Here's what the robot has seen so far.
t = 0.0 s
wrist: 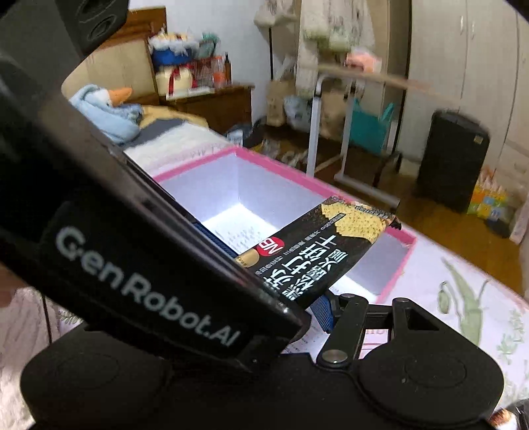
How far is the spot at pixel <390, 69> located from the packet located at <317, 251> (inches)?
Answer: 66.2 in
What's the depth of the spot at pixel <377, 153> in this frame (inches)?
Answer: 52.5 in
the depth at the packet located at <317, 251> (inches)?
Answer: 5.9 in
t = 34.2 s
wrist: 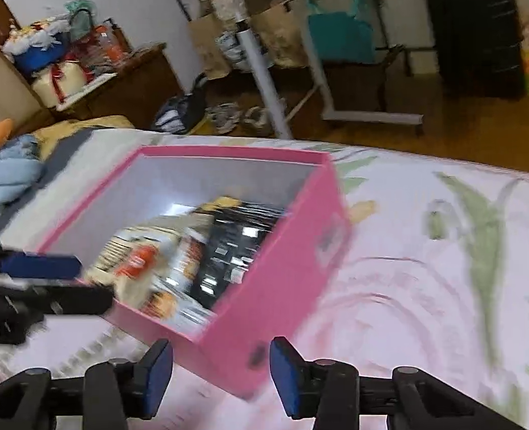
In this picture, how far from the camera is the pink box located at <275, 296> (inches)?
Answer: 11.3 in
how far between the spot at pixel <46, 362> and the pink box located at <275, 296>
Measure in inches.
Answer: 12.8 in
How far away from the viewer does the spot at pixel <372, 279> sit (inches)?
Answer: 13.4 in
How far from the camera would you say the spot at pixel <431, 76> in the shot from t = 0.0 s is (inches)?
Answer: 37.8 in
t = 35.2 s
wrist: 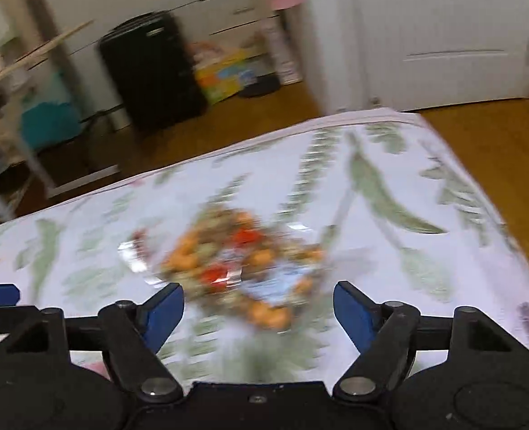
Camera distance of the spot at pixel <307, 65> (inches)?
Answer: 52.1 in
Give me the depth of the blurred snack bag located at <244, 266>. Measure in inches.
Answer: 9.6 in
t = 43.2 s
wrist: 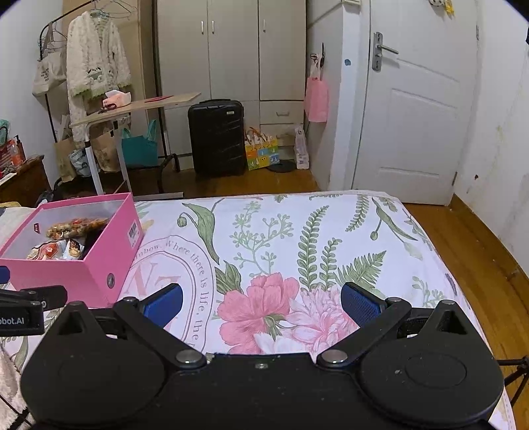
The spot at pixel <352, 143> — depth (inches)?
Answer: 48.4 in
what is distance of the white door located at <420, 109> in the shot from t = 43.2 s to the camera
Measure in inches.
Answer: 42.1 in
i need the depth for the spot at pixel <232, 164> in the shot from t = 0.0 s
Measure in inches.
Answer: 15.6 in
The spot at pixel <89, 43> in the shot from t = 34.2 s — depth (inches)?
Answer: 50.0 in
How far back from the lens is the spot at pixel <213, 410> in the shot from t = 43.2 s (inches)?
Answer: 1.5 in
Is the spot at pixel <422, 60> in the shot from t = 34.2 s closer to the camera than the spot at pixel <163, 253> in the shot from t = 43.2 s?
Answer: no
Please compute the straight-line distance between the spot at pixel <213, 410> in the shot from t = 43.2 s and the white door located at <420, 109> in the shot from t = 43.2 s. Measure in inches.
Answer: 61.8 in
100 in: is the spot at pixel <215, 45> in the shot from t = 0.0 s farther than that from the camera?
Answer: no
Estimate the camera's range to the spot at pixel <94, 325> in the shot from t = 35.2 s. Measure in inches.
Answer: 3.2 in
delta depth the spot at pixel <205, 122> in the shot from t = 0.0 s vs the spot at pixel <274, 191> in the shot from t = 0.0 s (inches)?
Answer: 24.7 in
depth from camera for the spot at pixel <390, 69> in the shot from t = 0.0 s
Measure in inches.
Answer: 46.2 in
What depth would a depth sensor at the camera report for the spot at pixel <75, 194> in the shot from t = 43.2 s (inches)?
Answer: 58.0 in
